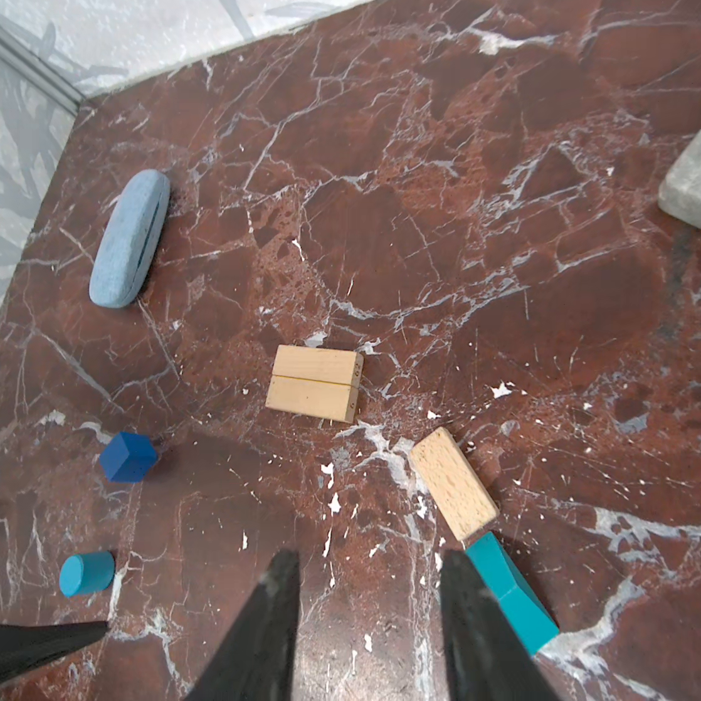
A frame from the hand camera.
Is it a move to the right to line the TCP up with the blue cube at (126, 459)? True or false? false
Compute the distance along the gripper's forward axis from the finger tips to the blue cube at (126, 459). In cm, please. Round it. Around 23 centimeters forward.
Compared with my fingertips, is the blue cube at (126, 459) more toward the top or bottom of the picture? The blue cube at (126, 459) is closer to the top edge than the fingertips.
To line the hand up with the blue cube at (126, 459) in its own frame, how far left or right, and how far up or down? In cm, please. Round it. Move the gripper 21 centimeters left and 18 centimeters down.
